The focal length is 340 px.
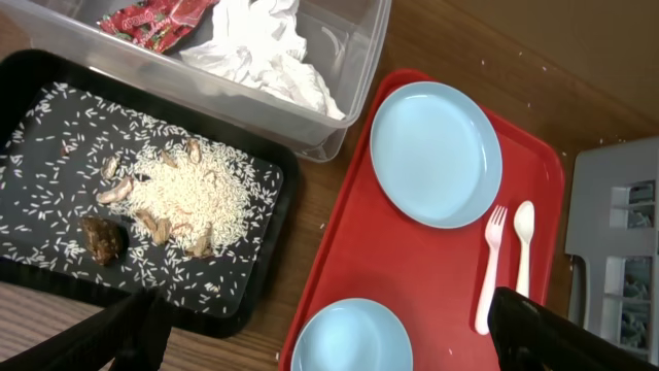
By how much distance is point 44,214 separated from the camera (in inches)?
11.75

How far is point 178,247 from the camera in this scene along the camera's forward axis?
324mm

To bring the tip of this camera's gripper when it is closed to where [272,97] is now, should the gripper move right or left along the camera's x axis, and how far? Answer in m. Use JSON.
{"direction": "left", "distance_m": 0.047}

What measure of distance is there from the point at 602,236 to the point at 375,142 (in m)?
0.319

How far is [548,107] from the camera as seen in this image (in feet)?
1.664

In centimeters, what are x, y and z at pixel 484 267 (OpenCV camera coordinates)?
(19.4, 10.2, 41.8)

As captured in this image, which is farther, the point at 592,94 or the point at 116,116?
the point at 592,94

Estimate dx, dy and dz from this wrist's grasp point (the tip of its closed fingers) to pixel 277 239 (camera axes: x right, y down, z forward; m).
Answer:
(-0.051, 0.019, 0.236)

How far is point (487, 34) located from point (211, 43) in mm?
401

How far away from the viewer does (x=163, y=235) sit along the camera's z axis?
1.049 feet

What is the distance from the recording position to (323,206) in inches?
14.88

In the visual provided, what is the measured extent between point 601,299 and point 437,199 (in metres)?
0.231

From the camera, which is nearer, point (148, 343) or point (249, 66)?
point (148, 343)

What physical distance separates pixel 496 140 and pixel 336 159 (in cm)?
21.7

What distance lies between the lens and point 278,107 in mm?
279

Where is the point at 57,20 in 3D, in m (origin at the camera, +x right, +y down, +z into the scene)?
(-0.199, -0.121, 0.240)

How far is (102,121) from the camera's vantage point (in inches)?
12.85

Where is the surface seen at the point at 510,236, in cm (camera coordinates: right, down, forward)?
(23.6, 6.6, 43.7)

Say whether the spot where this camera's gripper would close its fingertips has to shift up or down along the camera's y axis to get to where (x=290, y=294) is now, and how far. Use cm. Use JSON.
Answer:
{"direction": "down", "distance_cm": 7.9}

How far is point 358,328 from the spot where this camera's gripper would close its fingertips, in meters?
0.288

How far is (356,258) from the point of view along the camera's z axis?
374mm

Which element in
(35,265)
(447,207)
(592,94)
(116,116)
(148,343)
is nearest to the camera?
(148,343)

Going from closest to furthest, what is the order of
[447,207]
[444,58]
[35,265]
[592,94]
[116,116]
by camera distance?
[35,265]
[116,116]
[447,207]
[444,58]
[592,94]

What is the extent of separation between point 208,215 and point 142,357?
26.2 centimetres

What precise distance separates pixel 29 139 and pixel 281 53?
253 mm

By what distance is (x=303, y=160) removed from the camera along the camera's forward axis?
38.1cm
